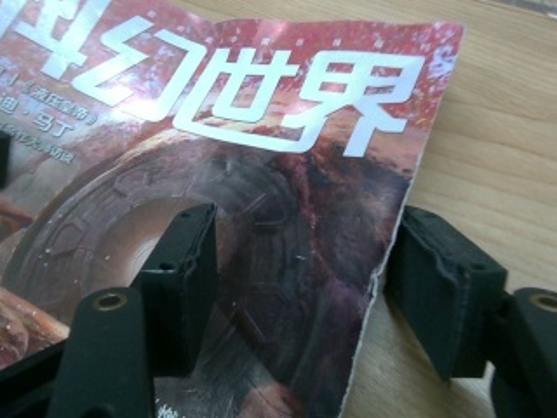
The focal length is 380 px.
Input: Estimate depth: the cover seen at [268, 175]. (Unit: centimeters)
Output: 9.6 cm
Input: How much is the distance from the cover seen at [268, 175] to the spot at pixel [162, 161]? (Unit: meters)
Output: 0.037 m
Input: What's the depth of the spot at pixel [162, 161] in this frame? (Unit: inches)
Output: 4.5 in
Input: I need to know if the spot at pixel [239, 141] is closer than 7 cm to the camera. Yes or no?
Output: No
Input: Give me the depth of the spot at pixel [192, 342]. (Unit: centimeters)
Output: 7.2 cm
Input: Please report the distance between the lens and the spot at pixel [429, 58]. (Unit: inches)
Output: 3.9 in
